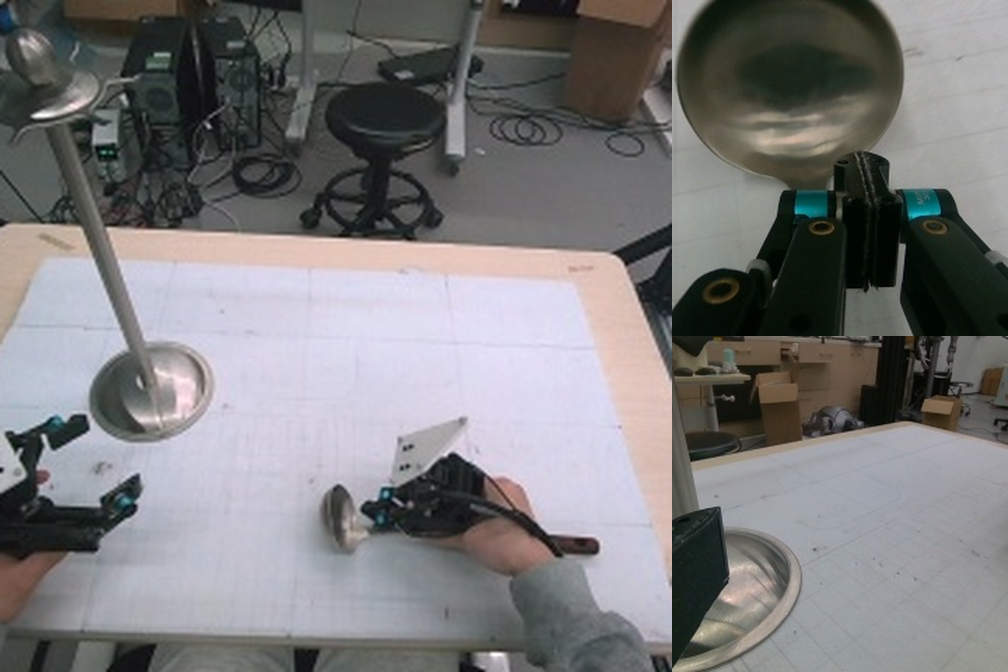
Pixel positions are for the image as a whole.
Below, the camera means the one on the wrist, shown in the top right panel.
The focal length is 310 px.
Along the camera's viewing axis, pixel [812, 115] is 10.5 cm out.
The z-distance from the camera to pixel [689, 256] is 10.7 cm.
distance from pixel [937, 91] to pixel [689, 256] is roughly 11.9 cm
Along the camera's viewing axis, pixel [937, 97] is 13.2 cm out.
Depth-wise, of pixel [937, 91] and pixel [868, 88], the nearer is pixel [868, 88].
